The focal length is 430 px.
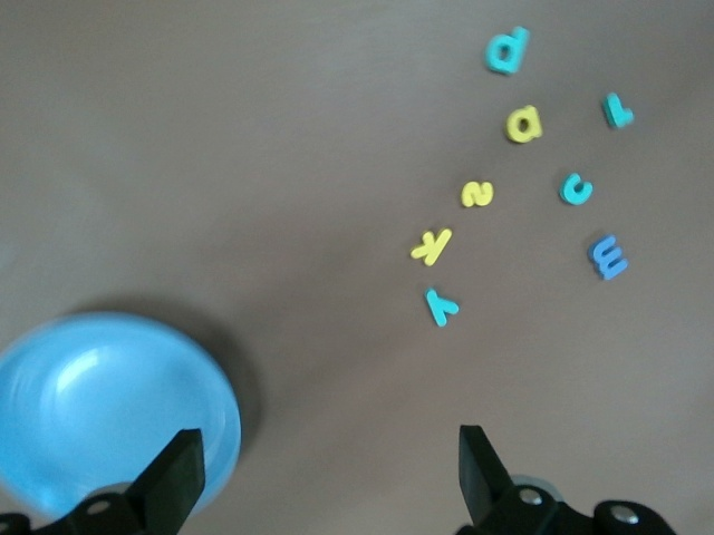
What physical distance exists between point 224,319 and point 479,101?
0.889ft

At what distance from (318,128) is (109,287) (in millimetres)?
208

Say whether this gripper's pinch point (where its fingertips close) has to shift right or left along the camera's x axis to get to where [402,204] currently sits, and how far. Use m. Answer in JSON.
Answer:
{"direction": "right", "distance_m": 0.044}

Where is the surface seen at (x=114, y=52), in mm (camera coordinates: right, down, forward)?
(-172, -154, 300)

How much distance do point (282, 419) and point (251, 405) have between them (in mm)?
32

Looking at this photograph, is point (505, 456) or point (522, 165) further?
point (505, 456)

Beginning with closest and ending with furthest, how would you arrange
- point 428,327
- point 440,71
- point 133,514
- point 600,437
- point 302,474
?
point 133,514 → point 440,71 → point 428,327 → point 302,474 → point 600,437

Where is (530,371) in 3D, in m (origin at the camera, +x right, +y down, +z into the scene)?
(0.163, 0.095, 0.413)

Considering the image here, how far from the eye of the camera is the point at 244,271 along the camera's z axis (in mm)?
353

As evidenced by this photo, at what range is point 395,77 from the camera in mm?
326

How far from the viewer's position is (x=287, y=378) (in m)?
0.383

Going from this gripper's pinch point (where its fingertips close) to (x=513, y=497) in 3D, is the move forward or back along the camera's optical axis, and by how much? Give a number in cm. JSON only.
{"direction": "back", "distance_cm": 5.9}

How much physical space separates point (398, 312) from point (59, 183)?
0.928ft

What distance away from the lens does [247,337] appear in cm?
36.8

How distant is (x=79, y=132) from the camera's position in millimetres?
311

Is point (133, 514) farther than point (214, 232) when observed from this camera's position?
No

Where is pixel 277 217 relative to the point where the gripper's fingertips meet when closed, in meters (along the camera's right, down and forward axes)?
(-0.056, -0.106, 0.180)

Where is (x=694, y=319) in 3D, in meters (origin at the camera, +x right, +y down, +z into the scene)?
(0.327, 0.046, 0.419)

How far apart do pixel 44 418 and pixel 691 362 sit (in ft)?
1.980

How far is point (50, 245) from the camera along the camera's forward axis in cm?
32.9

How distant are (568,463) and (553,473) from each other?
0.060ft

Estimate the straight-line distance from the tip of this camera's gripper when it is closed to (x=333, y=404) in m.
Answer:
0.239

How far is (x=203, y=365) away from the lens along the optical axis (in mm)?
358

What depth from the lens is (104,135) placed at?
0.313 meters

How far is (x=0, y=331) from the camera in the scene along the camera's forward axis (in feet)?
1.122

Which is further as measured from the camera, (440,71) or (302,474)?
(302,474)

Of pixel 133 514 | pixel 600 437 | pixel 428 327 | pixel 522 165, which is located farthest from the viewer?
pixel 600 437
